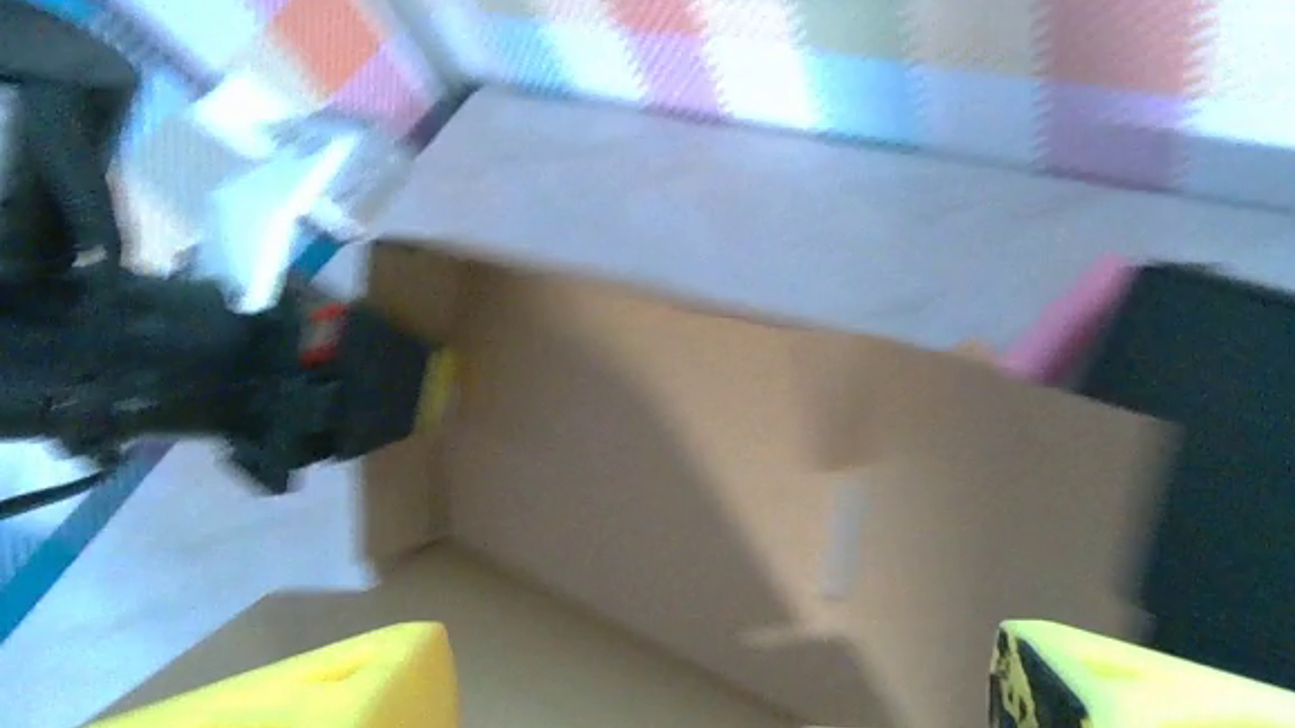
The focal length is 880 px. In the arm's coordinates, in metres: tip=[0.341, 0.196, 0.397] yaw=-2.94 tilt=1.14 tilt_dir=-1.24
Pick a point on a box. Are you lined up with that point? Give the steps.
Box: pixel (671, 471)
Going straight down, the gripper lands: below the picture
Gap right in the picture ≈ -0.064 m
Gap up in the picture ≈ 0.127 m
Picture right, in the arm's axes = (cos(yaw), sin(yaw)) = (cos(-2.94), sin(-2.94)) = (-0.980, -0.200)
Picture up, in the arm's axes = (-sin(yaw), cos(yaw)) = (0.200, -0.980)
Move = gap right · picture right + gap up · picture up = -0.064 · (-0.980, -0.200) + 0.127 · (0.200, -0.980) = (0.088, -0.112) m
Goal = tip + move = (0.341, 0.196) + (0.088, -0.112) = (0.429, 0.084) m
Distance to move = √(0.088² + (-0.112)²) = 0.142 m
Lined up (within 0.02 m)? 0.142 ≥ 0.02, so no
